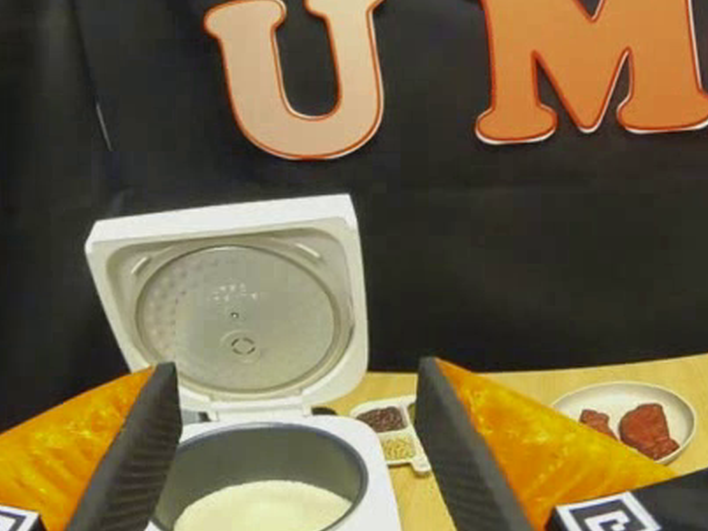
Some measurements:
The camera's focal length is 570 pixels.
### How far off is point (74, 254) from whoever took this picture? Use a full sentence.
The image puts point (74, 254) at a depth of 95.2cm.

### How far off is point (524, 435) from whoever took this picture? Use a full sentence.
The image puts point (524, 435) at a depth of 11.7cm.

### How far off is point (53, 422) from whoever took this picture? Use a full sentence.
The image puts point (53, 422) at a depth of 11.5cm.

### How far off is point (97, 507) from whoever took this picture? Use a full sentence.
The image puts point (97, 507) at a depth of 8.8cm.

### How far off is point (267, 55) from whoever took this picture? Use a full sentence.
The image puts point (267, 55) at a depth of 85.1cm.

